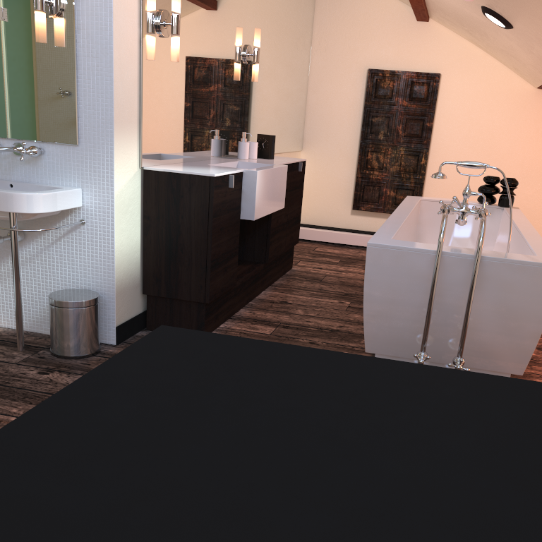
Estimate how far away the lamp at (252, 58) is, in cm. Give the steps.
Opposite edges: (256, 28), (253, 81)
Physical size: about 35.5 cm
Size in the image = sqrt((256 - 253)^2 + (81 - 28)^2) = 53 px
Focal length: about 630 px
Distance = focal length * physical size / size in the image = 630 * 35.5 / 53 = 422.0 cm
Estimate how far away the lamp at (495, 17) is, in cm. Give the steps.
Opposite edges: (481, 7), (512, 28)
Physical size: about 23.2 cm
Size in the image = sqrt((512 - 481)^2 + (28 - 7)^2) = 37 px
Distance = focal length * physical size / size in the image = 630 * 23.2 / 37 = 395.0 cm
